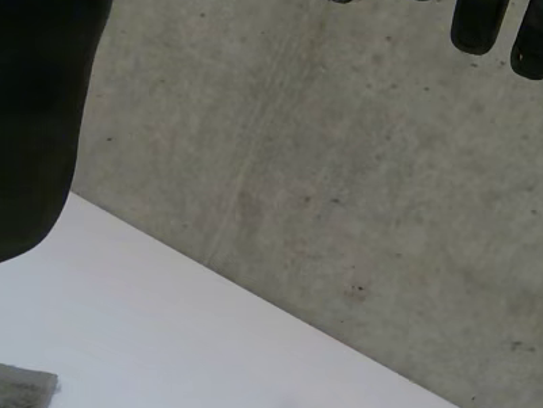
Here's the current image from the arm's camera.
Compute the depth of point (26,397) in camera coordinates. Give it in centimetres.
Estimated at 41.3 cm.
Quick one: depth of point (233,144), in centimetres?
The camera is 73.6 cm from point (233,144).
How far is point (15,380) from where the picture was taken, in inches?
Roughly 16.7 in.
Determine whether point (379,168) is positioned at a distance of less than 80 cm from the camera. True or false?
True.
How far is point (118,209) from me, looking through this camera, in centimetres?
81.4 cm.
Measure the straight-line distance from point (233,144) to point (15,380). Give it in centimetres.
Best guess: 40.4 cm.
